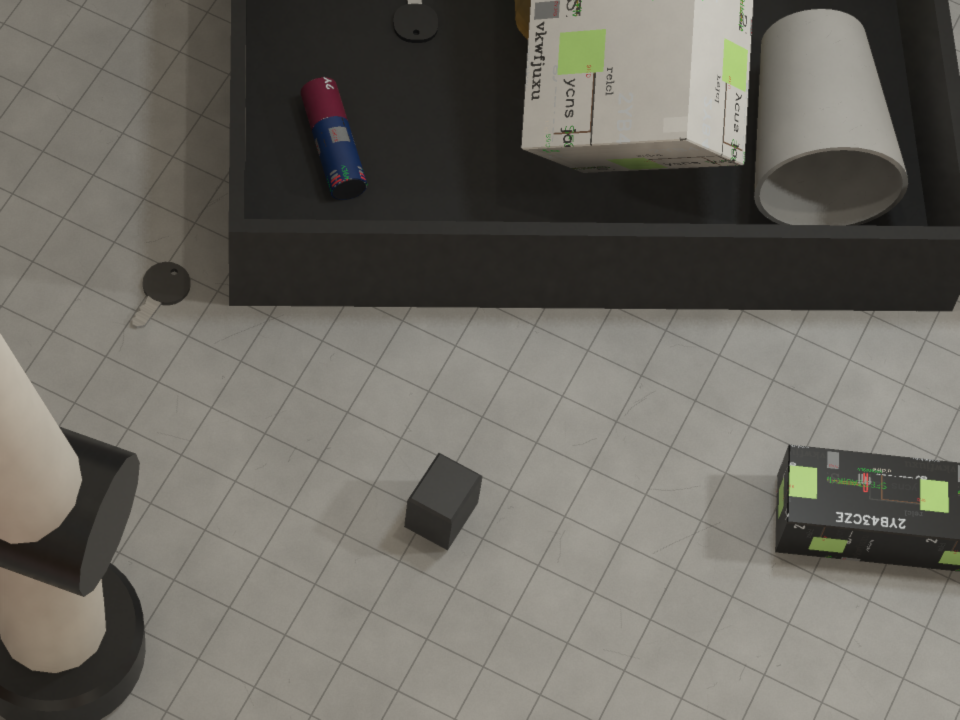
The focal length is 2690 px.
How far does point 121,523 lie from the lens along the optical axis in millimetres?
1222

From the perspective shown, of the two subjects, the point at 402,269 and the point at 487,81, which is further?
the point at 487,81

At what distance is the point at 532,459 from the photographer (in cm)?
142.9

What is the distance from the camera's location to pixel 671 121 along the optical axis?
139.1cm

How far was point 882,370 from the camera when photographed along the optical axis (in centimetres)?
147.3

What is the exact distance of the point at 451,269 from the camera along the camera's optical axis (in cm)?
143.7

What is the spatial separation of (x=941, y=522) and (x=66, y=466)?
485 millimetres

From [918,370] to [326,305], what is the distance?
1.069ft

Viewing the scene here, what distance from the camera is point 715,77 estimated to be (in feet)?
4.64

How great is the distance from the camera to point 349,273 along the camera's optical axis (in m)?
1.44

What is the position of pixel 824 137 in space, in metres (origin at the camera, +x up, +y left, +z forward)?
(0.119, -0.185, 1.443)

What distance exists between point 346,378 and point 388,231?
90 mm

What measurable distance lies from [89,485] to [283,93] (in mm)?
416

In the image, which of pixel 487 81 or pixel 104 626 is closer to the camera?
pixel 104 626

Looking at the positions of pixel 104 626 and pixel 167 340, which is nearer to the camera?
pixel 104 626

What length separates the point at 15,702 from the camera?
1305mm

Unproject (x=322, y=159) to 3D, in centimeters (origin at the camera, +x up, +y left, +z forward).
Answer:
(11.1, 8.7, 149.3)
